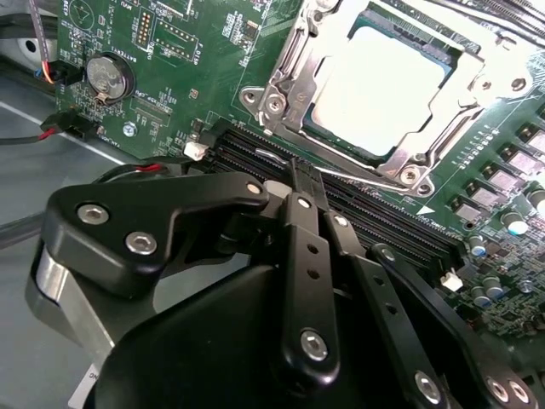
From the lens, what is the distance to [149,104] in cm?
16.9

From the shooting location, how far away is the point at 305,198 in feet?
0.409

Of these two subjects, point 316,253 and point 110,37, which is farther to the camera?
point 110,37

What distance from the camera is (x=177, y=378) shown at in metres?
0.056

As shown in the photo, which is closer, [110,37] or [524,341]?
[110,37]

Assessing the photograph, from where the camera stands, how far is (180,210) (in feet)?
0.291

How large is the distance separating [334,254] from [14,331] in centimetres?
10.8

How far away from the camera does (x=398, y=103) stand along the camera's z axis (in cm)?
13.7

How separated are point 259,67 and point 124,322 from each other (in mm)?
118

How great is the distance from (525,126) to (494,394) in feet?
0.367

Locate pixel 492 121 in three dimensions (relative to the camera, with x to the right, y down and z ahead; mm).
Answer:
(92, -34, 139)

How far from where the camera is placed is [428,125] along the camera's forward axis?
0.140m

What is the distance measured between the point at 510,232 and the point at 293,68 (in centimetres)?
12.7

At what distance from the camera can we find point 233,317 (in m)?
0.072

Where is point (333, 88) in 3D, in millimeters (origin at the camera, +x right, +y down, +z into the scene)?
(25, -47, 138)

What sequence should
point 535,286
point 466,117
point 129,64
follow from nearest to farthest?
point 466,117
point 129,64
point 535,286

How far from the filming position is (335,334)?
0.070 m

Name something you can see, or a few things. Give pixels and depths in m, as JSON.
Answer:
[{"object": "motherboard", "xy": [195, 52], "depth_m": 0.150}, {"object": "cpu", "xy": [380, 86], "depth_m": 0.134}]
